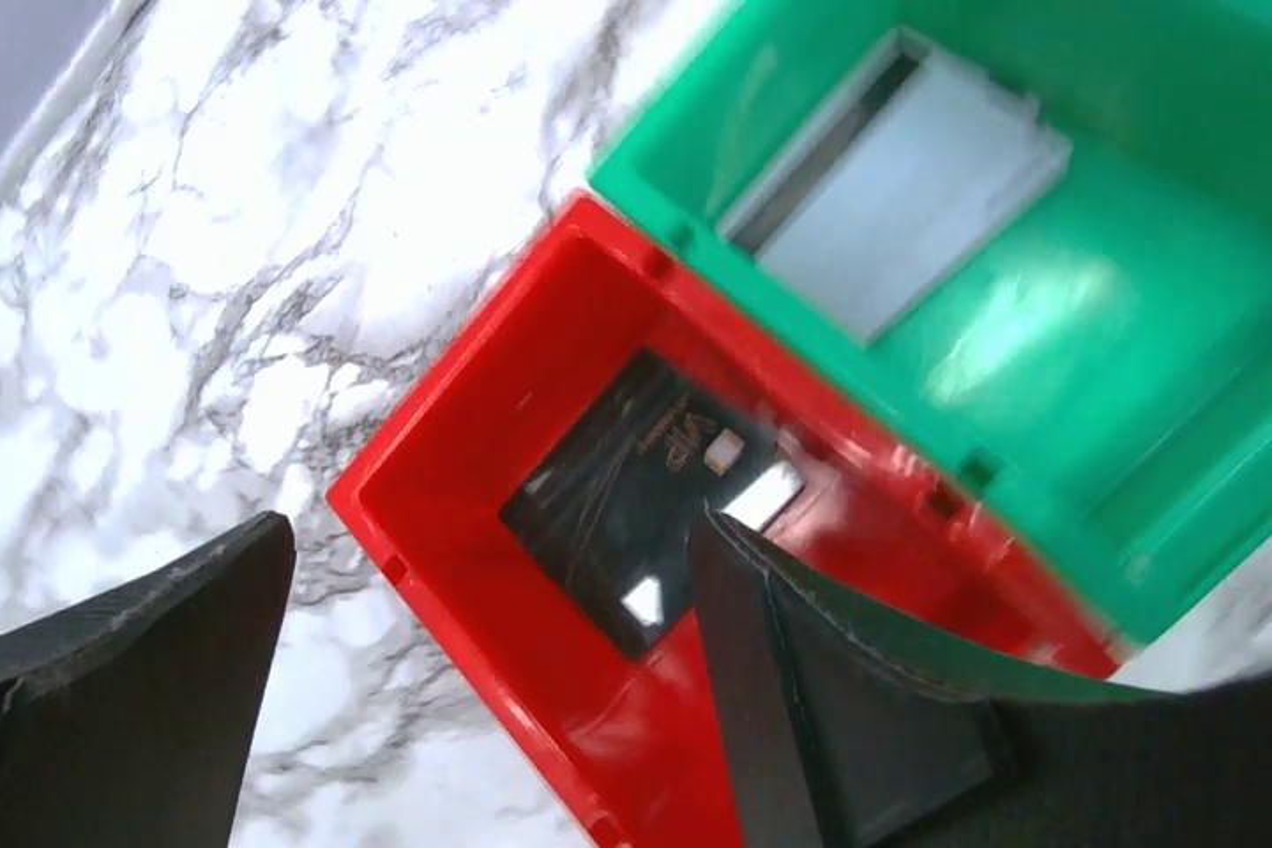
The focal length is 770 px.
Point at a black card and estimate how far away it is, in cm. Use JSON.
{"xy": [661, 451], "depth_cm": 26.9}
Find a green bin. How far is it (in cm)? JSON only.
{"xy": [1066, 371], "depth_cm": 22.8}
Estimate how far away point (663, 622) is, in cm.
26.2
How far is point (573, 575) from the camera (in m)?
0.275
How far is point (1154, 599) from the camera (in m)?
0.178
